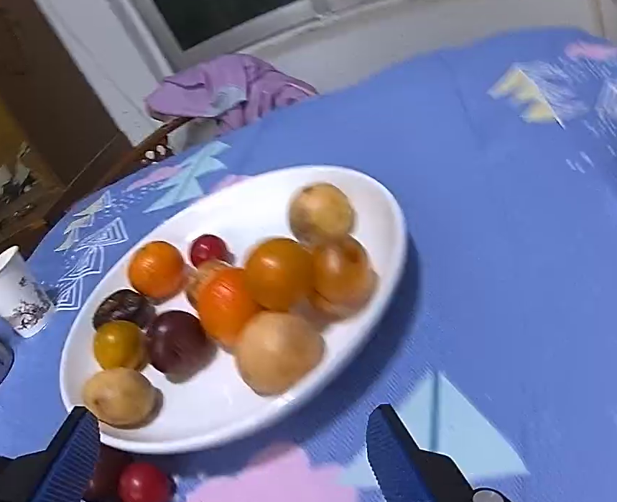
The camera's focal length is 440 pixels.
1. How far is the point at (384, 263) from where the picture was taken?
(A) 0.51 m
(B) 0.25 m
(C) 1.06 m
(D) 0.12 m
(B) 0.25 m
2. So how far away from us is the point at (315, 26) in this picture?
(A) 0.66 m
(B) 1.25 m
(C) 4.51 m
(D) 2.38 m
(B) 1.25 m
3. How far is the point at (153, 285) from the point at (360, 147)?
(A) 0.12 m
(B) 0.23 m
(B) 0.23 m
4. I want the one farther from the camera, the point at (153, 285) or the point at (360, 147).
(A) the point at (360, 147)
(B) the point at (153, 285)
(A) the point at (360, 147)
